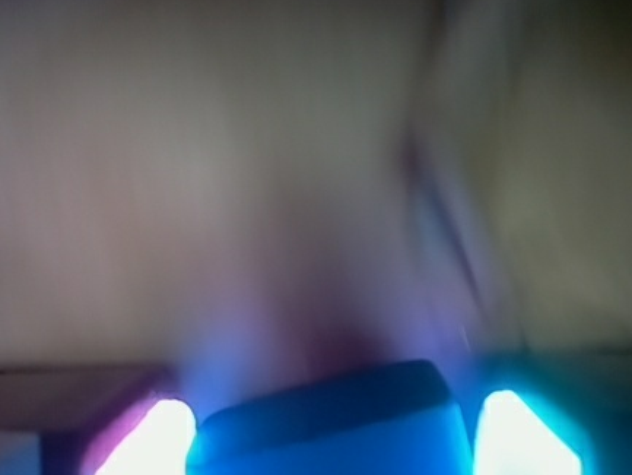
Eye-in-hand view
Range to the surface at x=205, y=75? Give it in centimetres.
~9.5 centimetres.
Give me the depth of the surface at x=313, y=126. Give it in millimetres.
~96 millimetres.
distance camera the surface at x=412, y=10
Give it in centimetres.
~9.7 centimetres.
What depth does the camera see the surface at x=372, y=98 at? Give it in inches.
~3.8 inches.
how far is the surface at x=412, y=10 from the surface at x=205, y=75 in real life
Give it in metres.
~0.044 metres.
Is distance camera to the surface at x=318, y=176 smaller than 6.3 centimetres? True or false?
False.
